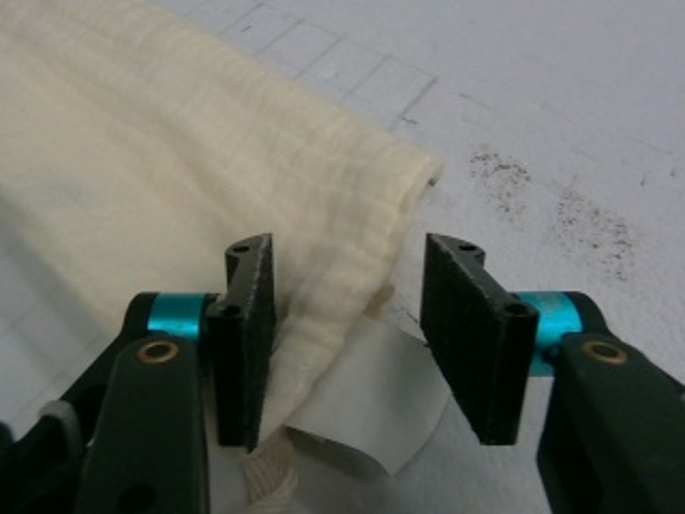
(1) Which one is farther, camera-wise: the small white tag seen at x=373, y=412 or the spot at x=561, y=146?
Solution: The spot at x=561, y=146.
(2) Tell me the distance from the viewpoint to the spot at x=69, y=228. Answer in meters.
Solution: 0.104m.
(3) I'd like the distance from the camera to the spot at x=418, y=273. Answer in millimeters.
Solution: 106mm.
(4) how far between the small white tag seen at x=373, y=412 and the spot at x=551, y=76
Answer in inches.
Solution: 5.4in.
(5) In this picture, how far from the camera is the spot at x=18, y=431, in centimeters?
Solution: 9.3cm.
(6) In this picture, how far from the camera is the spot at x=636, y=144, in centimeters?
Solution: 15.0cm.
